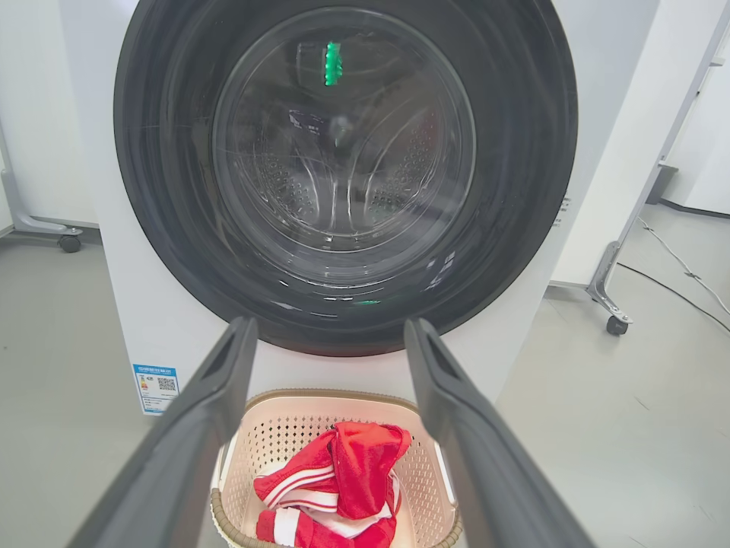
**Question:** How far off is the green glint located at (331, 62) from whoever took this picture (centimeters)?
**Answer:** 38.9

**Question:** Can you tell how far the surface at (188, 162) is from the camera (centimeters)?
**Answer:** 39.8

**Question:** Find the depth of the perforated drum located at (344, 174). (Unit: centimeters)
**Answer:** 45.0

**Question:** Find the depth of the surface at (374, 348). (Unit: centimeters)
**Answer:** 47.5

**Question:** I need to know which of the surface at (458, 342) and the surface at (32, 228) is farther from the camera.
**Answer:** surface at (32, 228)

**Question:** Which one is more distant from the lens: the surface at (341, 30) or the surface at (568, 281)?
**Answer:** surface at (568, 281)

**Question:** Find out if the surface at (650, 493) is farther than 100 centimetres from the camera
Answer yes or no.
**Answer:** No.

